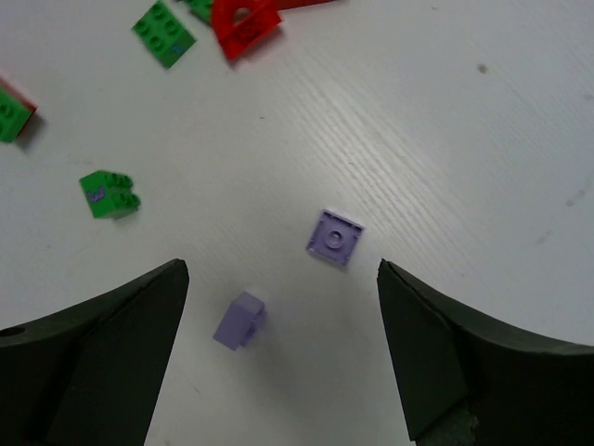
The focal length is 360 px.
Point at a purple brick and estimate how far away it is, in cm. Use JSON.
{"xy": [335, 237], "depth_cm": 25.6}
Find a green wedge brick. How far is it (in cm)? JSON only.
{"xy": [161, 32], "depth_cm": 26.6}
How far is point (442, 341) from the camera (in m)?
0.085
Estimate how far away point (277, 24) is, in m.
0.254
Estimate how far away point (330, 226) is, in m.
0.255
